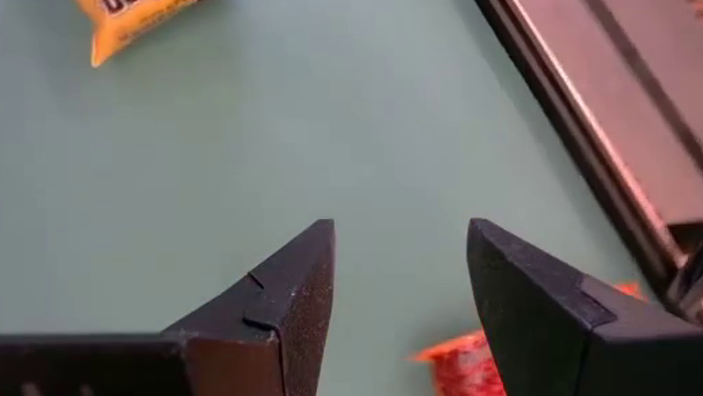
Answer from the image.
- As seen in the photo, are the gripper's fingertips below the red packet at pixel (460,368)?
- No.
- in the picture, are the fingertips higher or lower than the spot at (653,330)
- Higher.
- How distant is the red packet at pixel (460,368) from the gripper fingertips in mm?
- 172 mm.
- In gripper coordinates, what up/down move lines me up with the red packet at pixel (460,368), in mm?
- Down by 136 mm.
